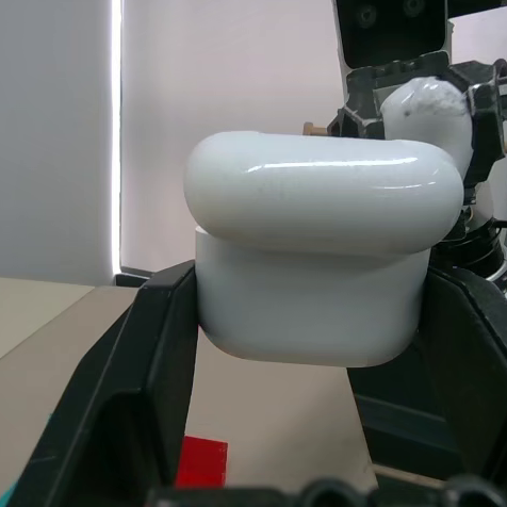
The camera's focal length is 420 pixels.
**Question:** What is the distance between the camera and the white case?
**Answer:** 7.7cm.

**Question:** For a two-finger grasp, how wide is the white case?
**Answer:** 4.8cm.

